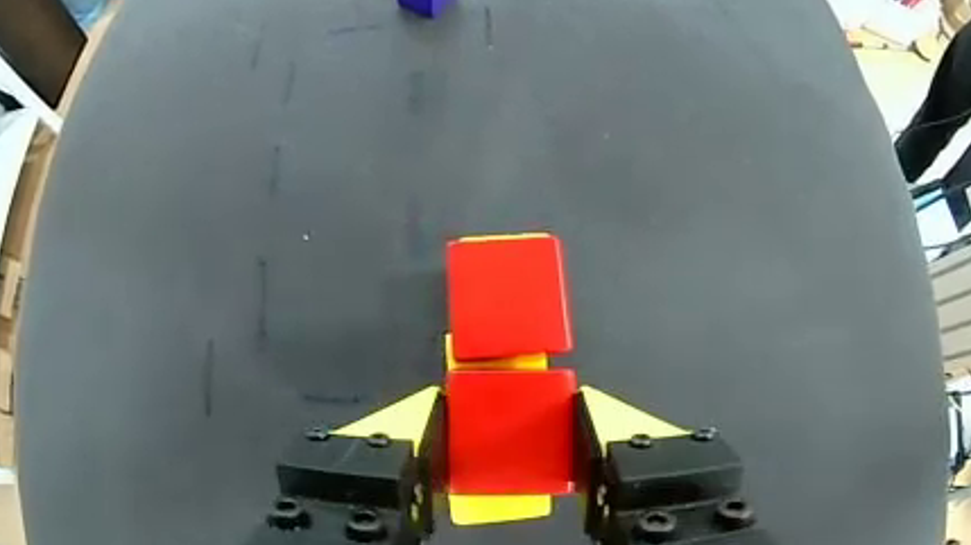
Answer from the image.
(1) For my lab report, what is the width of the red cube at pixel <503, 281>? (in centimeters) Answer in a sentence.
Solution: I'd say 2.9 centimetres.
